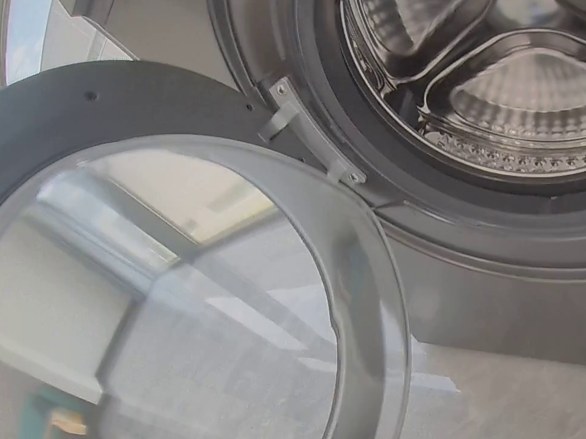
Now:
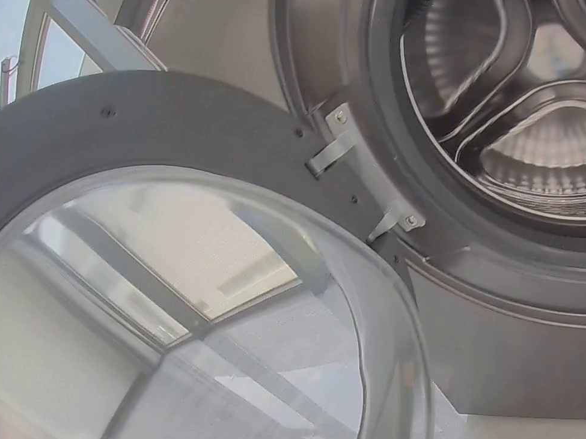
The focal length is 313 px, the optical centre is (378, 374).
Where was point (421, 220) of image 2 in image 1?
[362, 176]
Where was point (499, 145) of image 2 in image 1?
[468, 86]
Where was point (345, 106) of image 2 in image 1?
[285, 79]
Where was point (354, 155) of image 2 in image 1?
[297, 122]
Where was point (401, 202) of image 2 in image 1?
[342, 161]
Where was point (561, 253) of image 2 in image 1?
[489, 211]
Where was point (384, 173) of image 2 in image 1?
[324, 137]
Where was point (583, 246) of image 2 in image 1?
[516, 204]
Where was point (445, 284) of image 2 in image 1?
[389, 230]
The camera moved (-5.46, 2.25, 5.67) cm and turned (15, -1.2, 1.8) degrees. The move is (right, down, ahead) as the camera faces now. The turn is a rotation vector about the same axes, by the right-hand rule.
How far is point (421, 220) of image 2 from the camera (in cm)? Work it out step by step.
Same point in image 1: (362, 176)
Lens distortion: too large to triangulate
Estimated depth ≈ 26.6 cm
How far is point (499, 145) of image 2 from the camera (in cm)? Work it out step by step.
Same point in image 1: (468, 86)
Lens distortion: too large to triangulate
Estimated depth ≈ 40.2 cm
